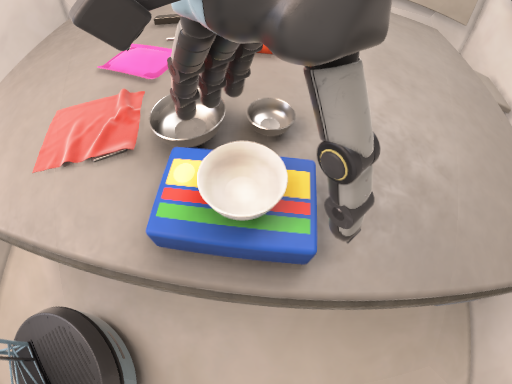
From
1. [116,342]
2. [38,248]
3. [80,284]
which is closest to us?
[38,248]

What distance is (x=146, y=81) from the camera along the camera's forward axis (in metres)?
0.602

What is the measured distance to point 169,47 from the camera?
27.58 inches

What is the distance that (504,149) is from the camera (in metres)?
0.560

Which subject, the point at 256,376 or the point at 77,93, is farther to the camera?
the point at 256,376

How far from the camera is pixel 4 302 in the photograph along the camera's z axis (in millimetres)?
948

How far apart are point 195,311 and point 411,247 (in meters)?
1.000

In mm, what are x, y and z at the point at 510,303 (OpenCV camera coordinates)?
(1305, 572, 763)

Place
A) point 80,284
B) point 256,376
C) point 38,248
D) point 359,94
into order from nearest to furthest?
point 359,94 < point 38,248 < point 256,376 < point 80,284

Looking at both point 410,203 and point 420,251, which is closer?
point 420,251

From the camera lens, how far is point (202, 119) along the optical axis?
0.516 meters

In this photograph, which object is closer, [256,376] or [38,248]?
[38,248]

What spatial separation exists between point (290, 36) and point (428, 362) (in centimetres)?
156.9

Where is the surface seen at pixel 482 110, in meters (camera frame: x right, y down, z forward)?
(0.836, -0.301, 0.656)

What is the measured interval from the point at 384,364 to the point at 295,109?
1234 mm

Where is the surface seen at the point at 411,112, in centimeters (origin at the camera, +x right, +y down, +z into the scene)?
(42.1, -21.5, 58.6)

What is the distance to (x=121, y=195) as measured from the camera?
425 millimetres

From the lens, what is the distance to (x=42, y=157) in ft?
1.525

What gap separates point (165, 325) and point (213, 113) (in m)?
1.005

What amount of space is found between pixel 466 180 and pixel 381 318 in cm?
90.3

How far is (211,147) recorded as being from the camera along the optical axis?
1.598 feet

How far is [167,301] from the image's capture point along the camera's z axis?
1.101 m

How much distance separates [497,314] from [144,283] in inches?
64.16
